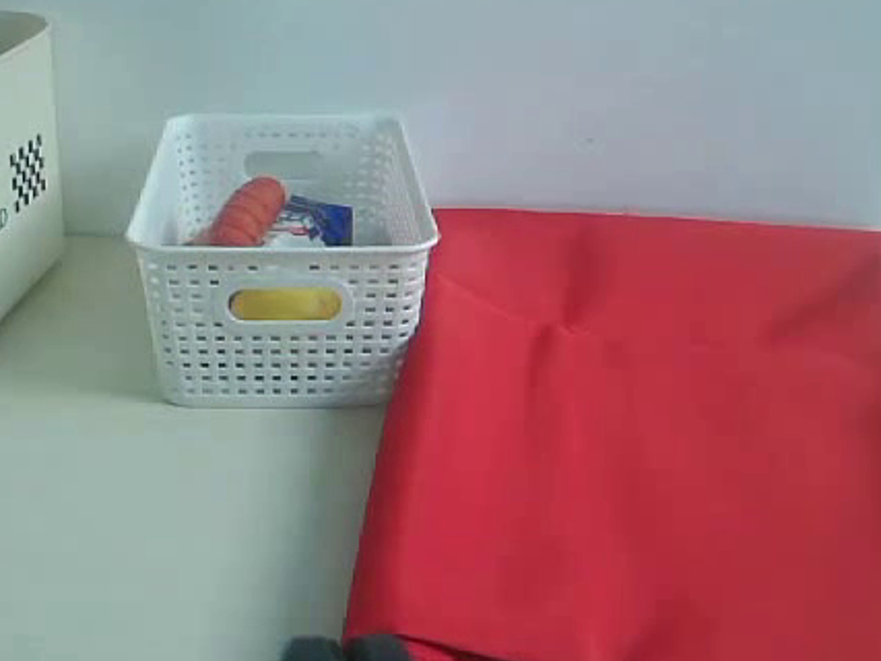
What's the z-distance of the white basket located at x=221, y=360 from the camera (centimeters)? 49.6 centimeters
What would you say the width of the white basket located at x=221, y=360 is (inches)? 5.2 inches
